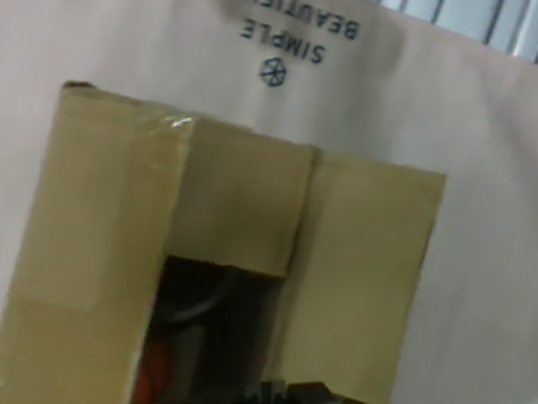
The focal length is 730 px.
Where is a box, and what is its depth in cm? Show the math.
Location: (173, 191)
Opposite edges: (12, 283), (392, 379)
Span in the image = sqrt((392 - 12)**2 + (379 - 283)**2) = 392 px
Actual span ~ 15.0 cm
Distance from the camera = focal length * actual span / span in the image = 730 * 15.0 / 392 = 27.9 cm
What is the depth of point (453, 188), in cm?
47.6
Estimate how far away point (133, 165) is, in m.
0.27
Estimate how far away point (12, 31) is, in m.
0.41
